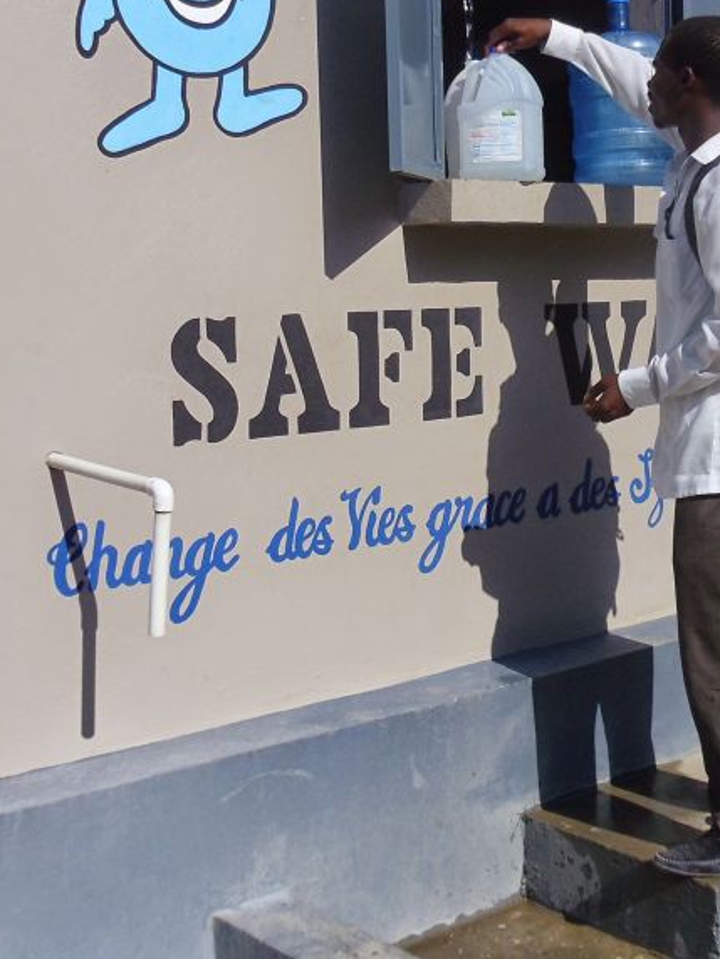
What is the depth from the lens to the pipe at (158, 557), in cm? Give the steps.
Edges: (52, 452), (163, 636)
Actual span across the line of sight ≈ 38.6 cm
Apparent span = √((163 − 52)² + (636 − 452)²) = 215 px
Focal length ≈ 1540 px
Distance = focal length × actual span ÷ apparent span = 1540 × 38.6 ÷ 215 = 276.5 cm
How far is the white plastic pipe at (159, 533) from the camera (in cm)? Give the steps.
Edges: (53, 452), (165, 635)
Actual span across the line of sight ≈ 38.5 cm
Apparent span = √((165 − 53)² + (635 − 452)²) = 215 px
Distance = focal length × actual span ÷ apparent span = 1540 × 38.5 ÷ 215 = 275.8 cm
